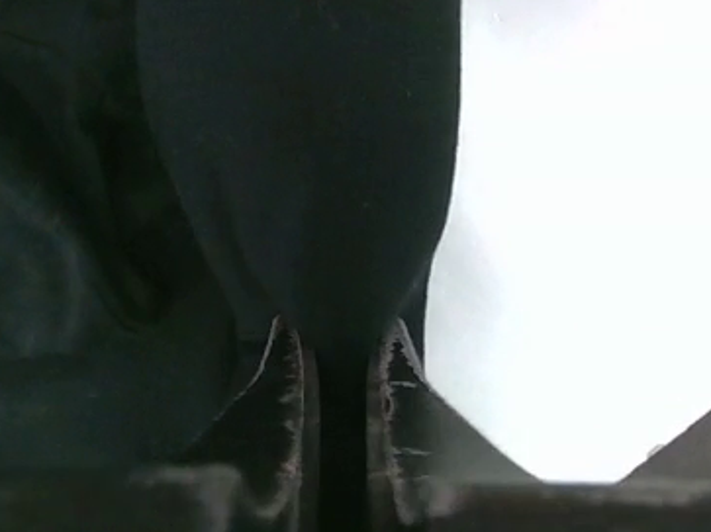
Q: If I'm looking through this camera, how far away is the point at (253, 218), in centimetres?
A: About 14 cm.
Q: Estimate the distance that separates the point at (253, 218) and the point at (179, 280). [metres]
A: About 0.03 m.
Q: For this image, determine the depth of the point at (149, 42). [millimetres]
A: About 148 mm.
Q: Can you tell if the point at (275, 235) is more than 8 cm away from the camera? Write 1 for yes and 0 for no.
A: 1
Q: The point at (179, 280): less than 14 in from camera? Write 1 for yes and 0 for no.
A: 1
